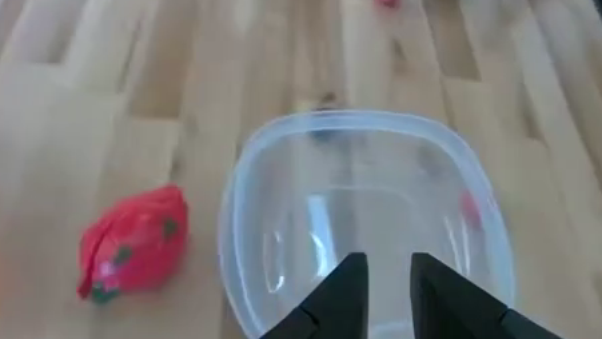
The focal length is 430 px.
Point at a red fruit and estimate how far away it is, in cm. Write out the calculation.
Position in the image: (132, 243)
Edges: (118, 203), (144, 289)
Size in pixels = sqrt((144 - 118)^2 + (289 - 203)^2) = 90 px
True size ≈ 5.0 cm
Distance = focal length * true size / size in pixels = 430 * 5.0 / 90 = 23.9 cm
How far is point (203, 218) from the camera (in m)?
0.29
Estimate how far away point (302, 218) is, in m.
0.30
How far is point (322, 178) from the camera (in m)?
0.32
